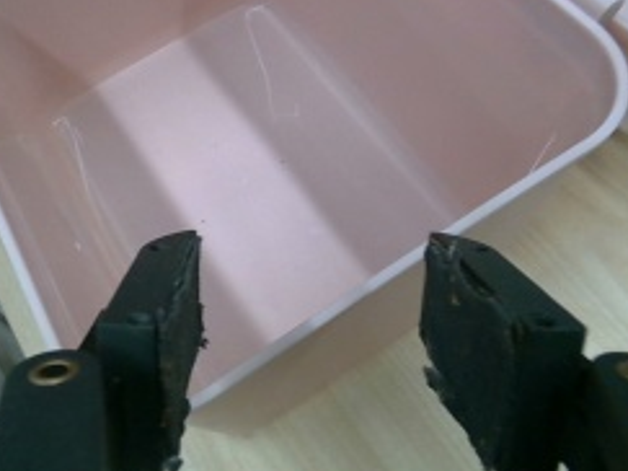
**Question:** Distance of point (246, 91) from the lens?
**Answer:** It's 30.4 cm away.

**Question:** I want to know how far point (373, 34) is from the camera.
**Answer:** I'd say 25.2 cm.

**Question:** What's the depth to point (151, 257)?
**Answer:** The camera is 9.2 cm from point (151, 257).

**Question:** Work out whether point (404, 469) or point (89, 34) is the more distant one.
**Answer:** The more distant is point (89, 34).

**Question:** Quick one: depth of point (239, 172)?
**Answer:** I'd estimate 28.4 cm.

